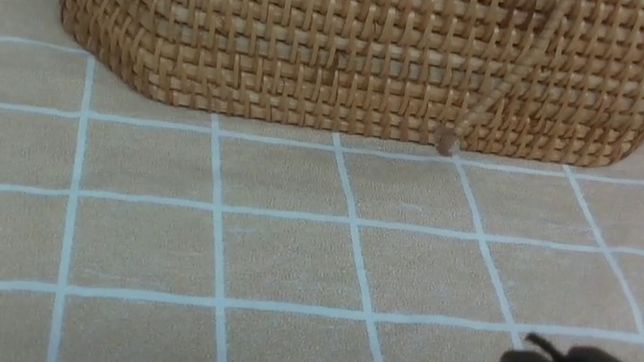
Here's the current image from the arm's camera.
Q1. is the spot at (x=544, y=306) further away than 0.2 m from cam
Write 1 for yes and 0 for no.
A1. 1

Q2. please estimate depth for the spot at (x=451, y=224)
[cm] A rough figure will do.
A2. 33 cm.

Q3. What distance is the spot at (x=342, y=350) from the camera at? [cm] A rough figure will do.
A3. 27 cm.

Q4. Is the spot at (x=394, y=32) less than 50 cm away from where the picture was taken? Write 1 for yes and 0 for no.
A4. 1

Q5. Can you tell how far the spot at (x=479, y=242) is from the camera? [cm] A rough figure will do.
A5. 33 cm.

